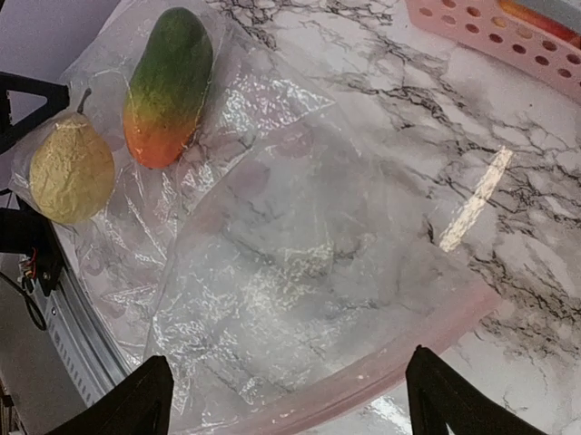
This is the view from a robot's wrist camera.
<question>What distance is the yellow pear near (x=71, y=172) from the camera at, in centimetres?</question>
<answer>19.1 cm</answer>
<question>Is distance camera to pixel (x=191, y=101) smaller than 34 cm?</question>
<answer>yes</answer>
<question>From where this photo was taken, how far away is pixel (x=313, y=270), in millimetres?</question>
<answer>184 mm</answer>
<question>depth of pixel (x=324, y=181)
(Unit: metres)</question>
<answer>0.188 m</answer>
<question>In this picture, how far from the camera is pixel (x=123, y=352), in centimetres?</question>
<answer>25.1 cm</answer>
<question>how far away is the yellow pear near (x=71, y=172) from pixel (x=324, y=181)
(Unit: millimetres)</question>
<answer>180 mm</answer>
